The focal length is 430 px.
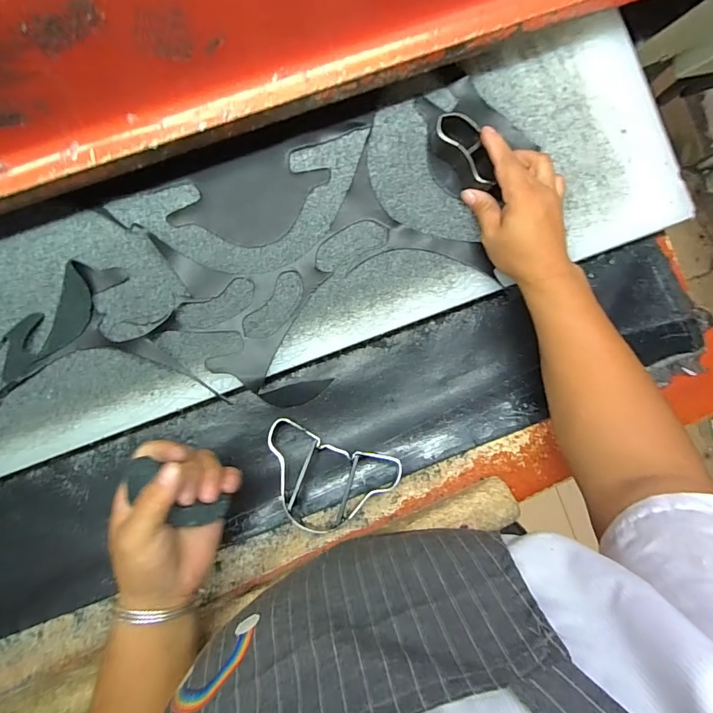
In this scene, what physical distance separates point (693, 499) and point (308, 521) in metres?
0.320

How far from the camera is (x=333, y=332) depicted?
429 mm

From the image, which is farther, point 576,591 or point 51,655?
point 51,655

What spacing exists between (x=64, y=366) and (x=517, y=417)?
450 mm

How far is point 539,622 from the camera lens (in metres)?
0.214

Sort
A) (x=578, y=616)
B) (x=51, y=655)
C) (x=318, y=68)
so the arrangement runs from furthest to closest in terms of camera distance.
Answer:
(x=51, y=655) > (x=318, y=68) > (x=578, y=616)

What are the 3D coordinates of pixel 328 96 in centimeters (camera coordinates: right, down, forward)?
(-2.5, -22.8, 37.6)

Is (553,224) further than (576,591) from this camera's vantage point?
Yes

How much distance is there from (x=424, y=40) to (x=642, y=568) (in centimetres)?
43.6

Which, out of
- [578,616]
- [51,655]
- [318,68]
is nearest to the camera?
[578,616]

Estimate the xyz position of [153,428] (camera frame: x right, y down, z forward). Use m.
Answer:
(-0.208, 0.074, 0.440)

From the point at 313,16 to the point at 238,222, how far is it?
0.180 meters

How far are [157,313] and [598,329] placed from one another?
405mm

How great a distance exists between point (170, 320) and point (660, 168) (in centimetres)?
53.5

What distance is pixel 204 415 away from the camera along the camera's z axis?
447 mm

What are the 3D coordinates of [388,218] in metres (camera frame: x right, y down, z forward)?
(0.032, -0.140, 0.436)

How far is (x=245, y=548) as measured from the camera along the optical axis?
0.427 metres

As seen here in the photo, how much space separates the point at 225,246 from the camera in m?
0.422

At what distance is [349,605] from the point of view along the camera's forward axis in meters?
0.254

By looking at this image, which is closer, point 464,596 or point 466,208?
point 464,596

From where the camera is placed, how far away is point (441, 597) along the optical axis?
9.56 inches

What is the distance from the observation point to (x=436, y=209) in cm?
44.2

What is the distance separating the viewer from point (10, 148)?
12.84 inches
